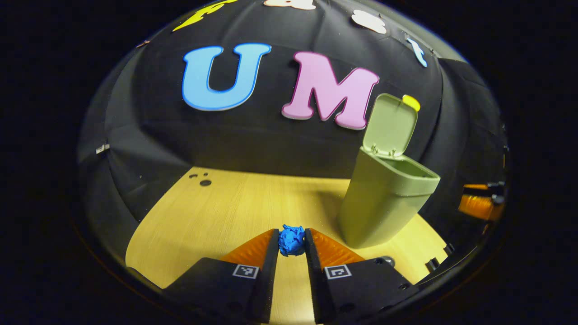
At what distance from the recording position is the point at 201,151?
0.531m

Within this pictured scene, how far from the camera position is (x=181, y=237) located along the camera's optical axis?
0.896ft

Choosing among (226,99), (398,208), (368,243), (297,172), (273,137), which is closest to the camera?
(398,208)

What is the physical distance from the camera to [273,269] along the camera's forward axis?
2.75 inches

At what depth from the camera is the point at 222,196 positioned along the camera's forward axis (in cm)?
48.1

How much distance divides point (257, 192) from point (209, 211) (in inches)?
7.88

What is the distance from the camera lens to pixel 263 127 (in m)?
0.502

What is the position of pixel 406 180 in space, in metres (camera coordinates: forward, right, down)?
(0.210, 0.228, 0.030)

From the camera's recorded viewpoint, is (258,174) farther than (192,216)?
Yes

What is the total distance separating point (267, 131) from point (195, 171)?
42.8 cm

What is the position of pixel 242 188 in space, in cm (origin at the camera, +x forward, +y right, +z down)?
(54.8, -18.2, 9.6)

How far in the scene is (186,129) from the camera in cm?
45.1

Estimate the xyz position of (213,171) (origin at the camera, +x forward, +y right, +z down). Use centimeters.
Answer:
(63.3, -35.8, 2.5)

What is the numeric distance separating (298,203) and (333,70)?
566 mm

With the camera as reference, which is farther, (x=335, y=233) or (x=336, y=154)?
(x=336, y=154)

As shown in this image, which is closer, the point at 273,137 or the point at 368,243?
the point at 368,243

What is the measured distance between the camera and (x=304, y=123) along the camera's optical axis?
508mm

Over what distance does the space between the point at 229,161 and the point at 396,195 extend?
59.6 centimetres

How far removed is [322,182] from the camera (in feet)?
2.190

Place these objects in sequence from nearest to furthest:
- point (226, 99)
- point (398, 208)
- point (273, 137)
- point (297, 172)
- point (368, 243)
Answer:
point (398, 208)
point (368, 243)
point (226, 99)
point (273, 137)
point (297, 172)

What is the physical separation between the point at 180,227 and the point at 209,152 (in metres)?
0.360

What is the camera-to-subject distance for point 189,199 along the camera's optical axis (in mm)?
424

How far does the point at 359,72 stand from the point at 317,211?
0.620 m
